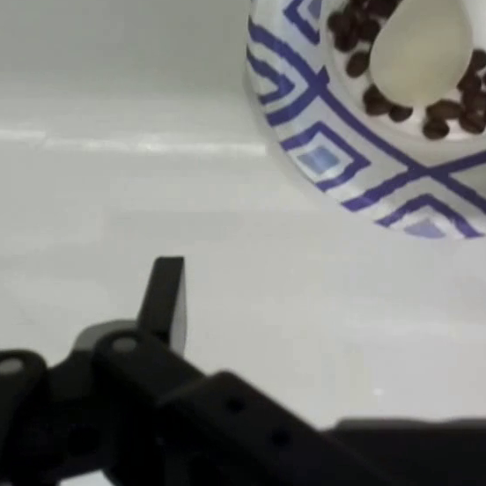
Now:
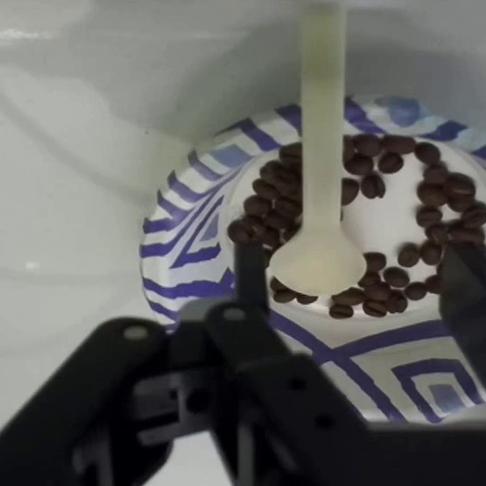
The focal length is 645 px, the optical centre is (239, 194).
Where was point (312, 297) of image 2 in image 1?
[408, 109]
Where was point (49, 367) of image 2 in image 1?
[109, 239]
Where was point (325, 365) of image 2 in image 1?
[423, 180]
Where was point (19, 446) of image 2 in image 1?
on the gripper
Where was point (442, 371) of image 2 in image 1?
out of view
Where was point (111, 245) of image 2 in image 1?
[201, 56]
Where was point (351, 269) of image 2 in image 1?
[456, 59]
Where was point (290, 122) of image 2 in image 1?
out of view
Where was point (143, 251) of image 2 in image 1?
out of view
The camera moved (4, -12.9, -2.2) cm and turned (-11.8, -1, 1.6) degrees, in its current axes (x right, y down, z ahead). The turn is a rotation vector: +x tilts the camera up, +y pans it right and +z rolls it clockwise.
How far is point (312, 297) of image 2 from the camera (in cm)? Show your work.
In image 1: (408, 109)
Lens distortion: small
Corrected for the turn = (408, 109) rotated by (11.8, 1, -1.6) degrees = (425, -38)
Shift in y = -38 - 297 = -335 px
Pixels from centre = -38 - 194 = -232 px
Depth = (focal length * move down - pixels from centre * move ahead) / shift = (645 * (-12.9) - (-232) * (-2.2)) / (-335) = (-8320.5 - 510.4) / (-335) = -8830.9 / (-335) = 26.4 cm
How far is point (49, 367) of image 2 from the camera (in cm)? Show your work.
In image 1: (109, 239)
Lens distortion: small
Corrected for the turn = (109, 239) rotated by (11.8, 1, -1.6) degrees = (119, 109)
Shift in y = 109 - 367 = -258 px
Pixels from centre = 109 - 194 = -85 px
Depth = (focal length * move down - pixels from centre * move ahead) / shift = (645 * (-12.9) - (-85) * (-2.2)) / (-258) = (-8320.5 - 187) / (-258) = -8507.5 / (-258) = 33.0 cm
